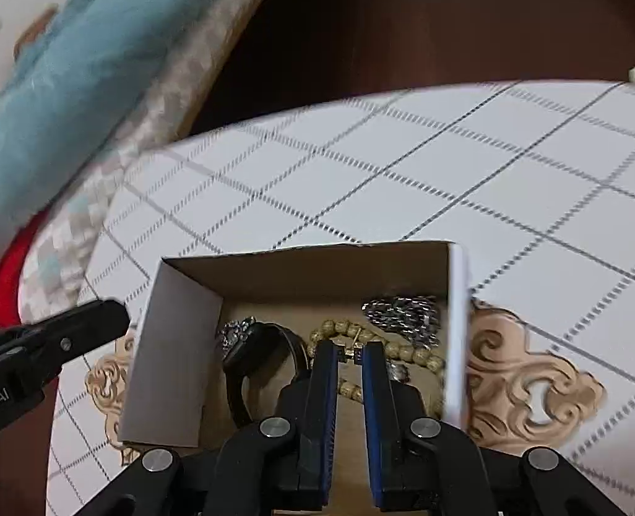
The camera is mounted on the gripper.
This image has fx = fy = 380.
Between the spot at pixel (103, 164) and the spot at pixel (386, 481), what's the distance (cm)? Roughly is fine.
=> 52 centimeters
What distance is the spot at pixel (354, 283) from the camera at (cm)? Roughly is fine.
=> 21 centimeters
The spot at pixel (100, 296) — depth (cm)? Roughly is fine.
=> 35 centimeters
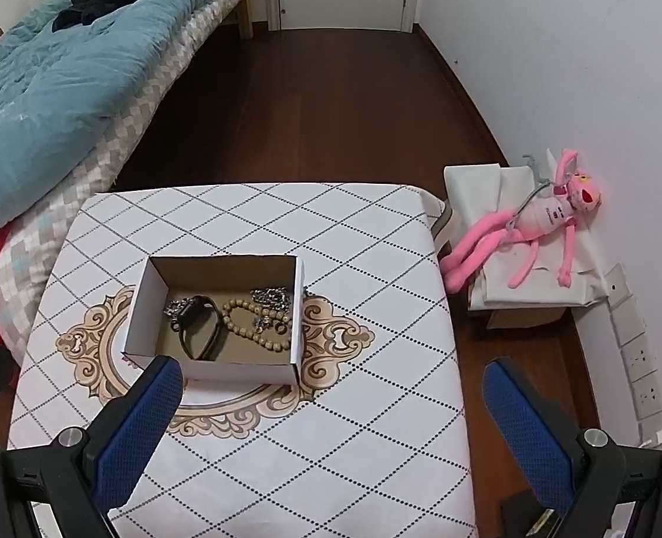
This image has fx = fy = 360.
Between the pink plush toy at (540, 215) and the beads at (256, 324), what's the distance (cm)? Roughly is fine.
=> 70 centimeters
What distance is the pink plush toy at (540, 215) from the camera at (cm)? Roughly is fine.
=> 74 centimeters
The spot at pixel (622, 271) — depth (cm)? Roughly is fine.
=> 60 centimeters
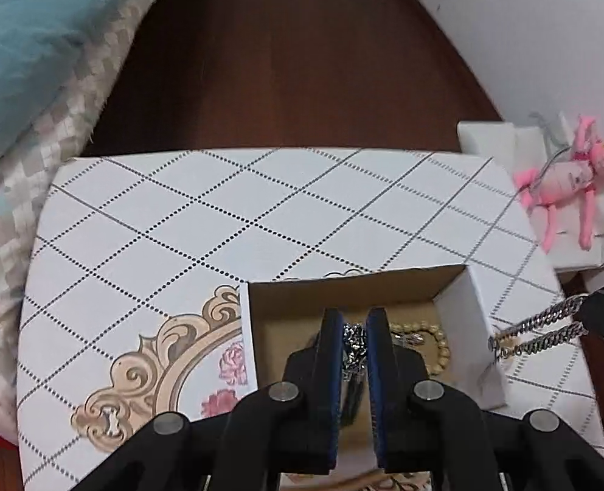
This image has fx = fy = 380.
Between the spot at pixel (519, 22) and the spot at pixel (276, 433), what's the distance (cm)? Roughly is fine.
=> 128 centimeters
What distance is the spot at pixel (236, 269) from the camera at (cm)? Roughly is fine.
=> 33 centimeters
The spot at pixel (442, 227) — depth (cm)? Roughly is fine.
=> 37 centimeters
